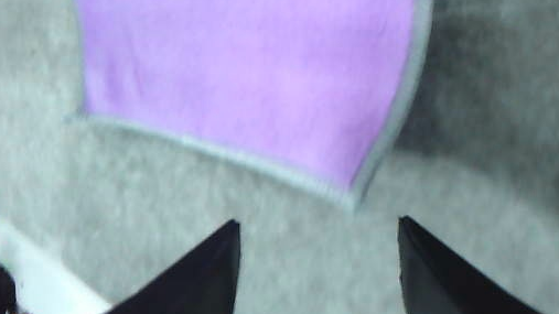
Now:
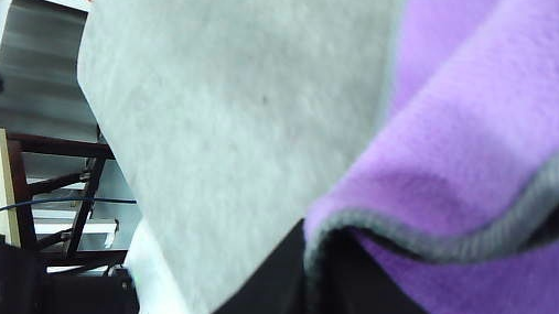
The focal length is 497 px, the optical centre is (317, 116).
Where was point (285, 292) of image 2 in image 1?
on the gripper
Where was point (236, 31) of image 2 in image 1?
[1, 15]
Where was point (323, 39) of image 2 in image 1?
out of view
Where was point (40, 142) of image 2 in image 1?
out of view
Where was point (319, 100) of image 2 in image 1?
[59, 27]
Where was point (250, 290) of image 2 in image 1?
on the gripper
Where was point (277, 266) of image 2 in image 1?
on the gripper
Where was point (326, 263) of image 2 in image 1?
on the gripper
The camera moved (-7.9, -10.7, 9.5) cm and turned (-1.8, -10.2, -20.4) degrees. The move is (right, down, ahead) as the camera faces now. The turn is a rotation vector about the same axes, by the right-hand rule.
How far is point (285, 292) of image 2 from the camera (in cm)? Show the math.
Same point in image 1: it moves with the camera, so can't triangulate
Depth ≈ 8.7 cm
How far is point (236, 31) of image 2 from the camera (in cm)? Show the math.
Same point in image 1: (1, 15)
Lens distortion: small
Corrected for the turn = (1, 15) rotated by (1.8, 10.2, 20.4) degrees = (161, -74)
Disparity in y = -74 − 31 = -105 px
Pixels from centre = -74 − 116 = -190 px
Depth = (focal length × move down − pixels from centre × move ahead) / disparity = (497 × (-10.7) − (-190) × 9.5) / (-105) = (-5317.9 − (-1805)) / (-105) = -3512.9 / (-105) = 33.5 cm
